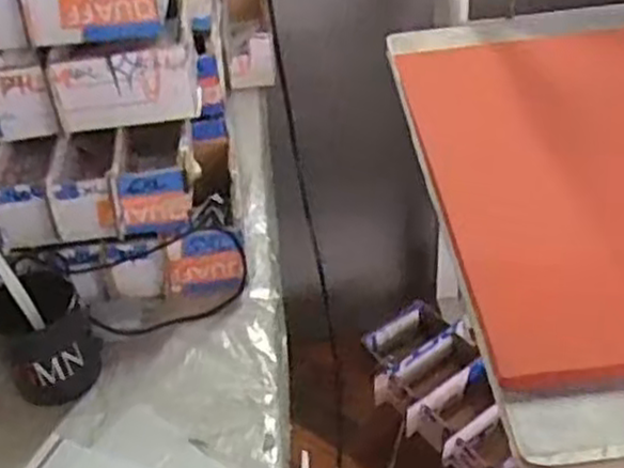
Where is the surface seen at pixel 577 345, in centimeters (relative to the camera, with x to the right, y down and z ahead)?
(35.8, 15.1, 108.2)

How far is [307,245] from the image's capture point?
4.681 ft

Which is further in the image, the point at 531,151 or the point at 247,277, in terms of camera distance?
the point at 531,151

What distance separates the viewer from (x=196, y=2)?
906 mm

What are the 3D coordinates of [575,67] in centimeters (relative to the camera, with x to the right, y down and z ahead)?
(30.4, -19.1, 92.5)

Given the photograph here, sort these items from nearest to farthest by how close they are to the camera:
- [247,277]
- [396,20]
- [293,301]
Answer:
1. [247,277]
2. [396,20]
3. [293,301]

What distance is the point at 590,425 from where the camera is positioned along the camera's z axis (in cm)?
54.9

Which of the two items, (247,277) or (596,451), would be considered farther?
(247,277)

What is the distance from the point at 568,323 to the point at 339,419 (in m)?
0.694

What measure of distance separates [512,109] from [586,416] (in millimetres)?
484

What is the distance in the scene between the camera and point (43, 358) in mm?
716

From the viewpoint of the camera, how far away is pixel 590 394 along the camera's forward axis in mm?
570

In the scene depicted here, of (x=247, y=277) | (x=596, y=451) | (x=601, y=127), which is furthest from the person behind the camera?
(x=601, y=127)

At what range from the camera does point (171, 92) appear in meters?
0.777

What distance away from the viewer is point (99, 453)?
70.1 centimetres

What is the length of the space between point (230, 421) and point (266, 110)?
549 mm

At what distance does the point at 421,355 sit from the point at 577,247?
1.395 ft

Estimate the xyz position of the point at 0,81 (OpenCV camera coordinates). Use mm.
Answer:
(-281, -137, 726)

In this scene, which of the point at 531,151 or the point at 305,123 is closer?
the point at 531,151

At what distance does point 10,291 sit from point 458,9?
682mm

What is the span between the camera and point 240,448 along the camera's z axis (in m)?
0.691

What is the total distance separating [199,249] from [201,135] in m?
0.190

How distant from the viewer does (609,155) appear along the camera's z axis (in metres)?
0.971
